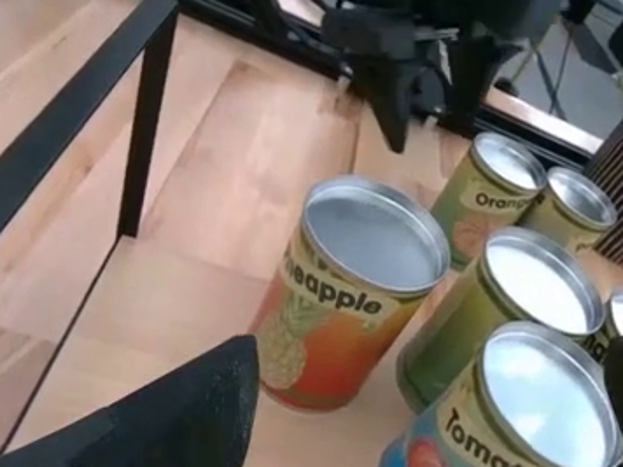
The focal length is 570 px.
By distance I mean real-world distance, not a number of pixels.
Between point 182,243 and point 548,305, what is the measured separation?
242 mm

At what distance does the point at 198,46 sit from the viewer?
591mm

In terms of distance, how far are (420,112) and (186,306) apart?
1.349 ft

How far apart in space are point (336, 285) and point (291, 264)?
0.028m

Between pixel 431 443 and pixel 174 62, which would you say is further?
pixel 174 62

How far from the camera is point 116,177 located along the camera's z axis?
42.1 centimetres

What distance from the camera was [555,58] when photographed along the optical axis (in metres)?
3.209

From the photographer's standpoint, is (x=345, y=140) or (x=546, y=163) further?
(x=546, y=163)

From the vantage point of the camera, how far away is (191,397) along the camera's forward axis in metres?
0.080

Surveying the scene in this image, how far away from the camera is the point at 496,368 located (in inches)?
8.39

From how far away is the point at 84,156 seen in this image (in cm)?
42.5

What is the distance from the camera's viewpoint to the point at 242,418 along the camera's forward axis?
0.096m

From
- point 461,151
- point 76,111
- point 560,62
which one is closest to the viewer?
point 76,111

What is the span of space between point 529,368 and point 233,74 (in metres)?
0.447

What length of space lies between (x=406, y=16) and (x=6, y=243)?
0.275 m

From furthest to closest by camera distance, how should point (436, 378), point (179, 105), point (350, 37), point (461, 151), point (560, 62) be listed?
point (560, 62) > point (461, 151) > point (179, 105) > point (350, 37) > point (436, 378)

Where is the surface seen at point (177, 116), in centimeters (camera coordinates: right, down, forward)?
(-10.9, -9.7, 49.7)

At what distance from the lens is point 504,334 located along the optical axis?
0.227 m

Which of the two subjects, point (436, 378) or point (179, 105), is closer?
point (436, 378)

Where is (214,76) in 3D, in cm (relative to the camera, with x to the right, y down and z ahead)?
(-8.9, -14.8, 56.2)

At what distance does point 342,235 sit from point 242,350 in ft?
0.475

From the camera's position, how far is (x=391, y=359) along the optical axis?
33.0cm

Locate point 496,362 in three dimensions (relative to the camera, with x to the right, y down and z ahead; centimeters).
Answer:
(7.3, 5.1, 21.6)
